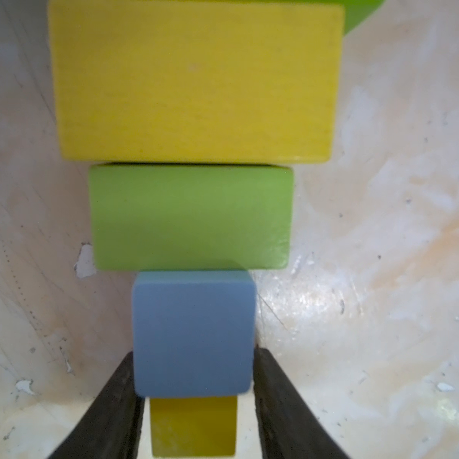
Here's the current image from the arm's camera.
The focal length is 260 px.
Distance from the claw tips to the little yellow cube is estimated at 22 millimetres.
